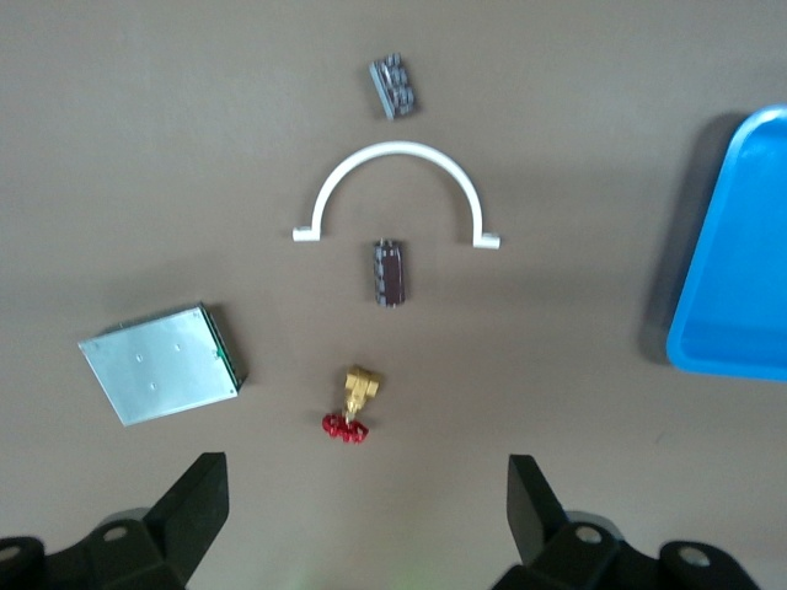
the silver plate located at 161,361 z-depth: 18.6 inches
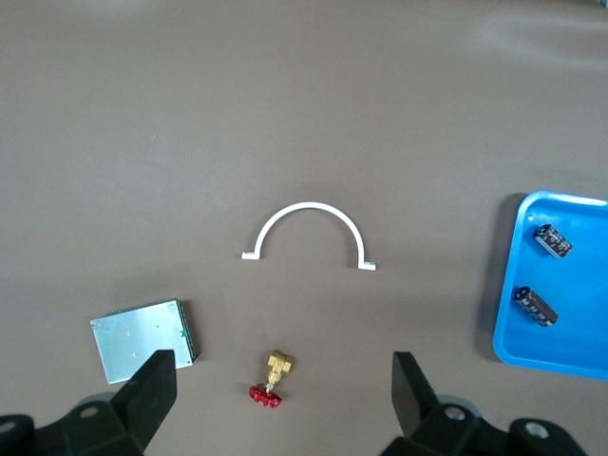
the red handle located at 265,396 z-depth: 21.4 inches
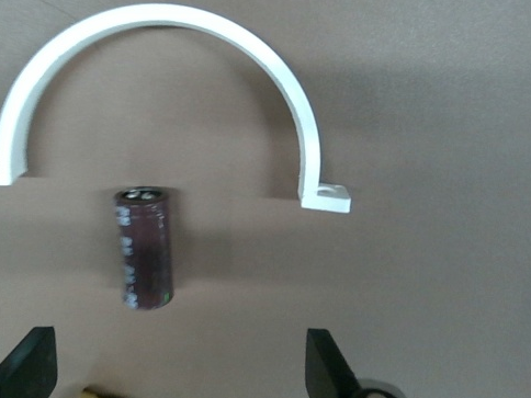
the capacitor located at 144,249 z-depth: 8.6 inches
